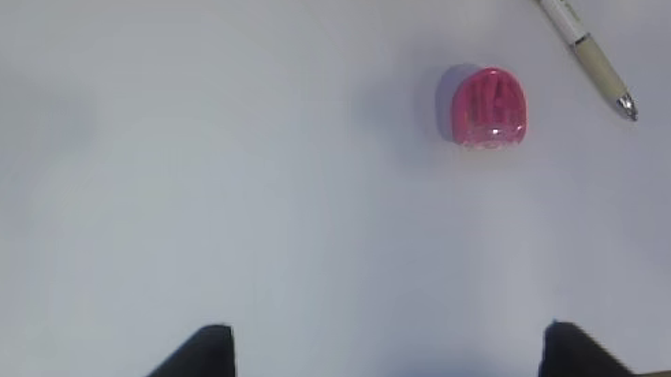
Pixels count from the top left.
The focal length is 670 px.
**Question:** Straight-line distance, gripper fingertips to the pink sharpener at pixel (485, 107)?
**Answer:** 24.5cm

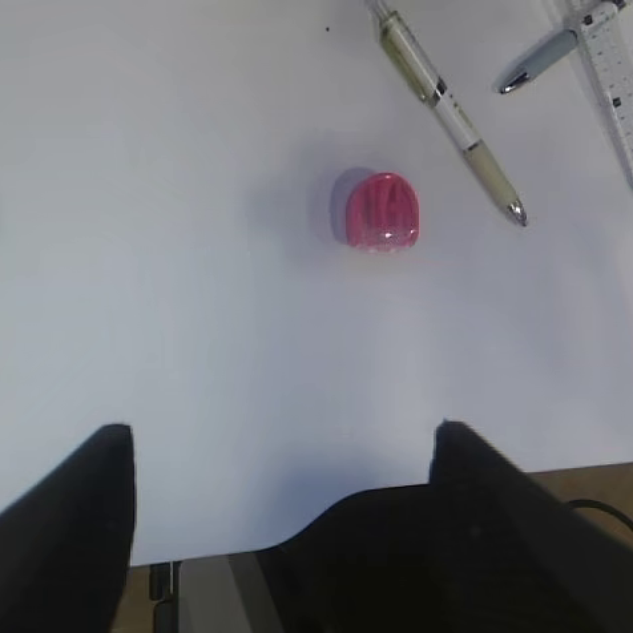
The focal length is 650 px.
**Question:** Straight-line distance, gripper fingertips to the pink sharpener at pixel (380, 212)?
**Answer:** 24.3cm

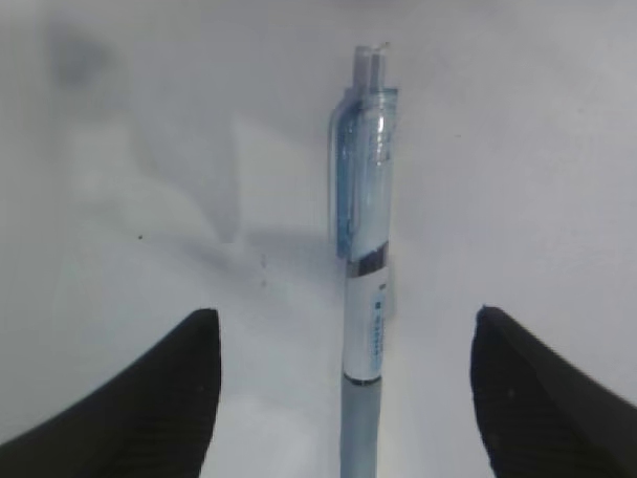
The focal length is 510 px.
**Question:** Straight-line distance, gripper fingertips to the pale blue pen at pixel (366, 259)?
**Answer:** 2.9cm

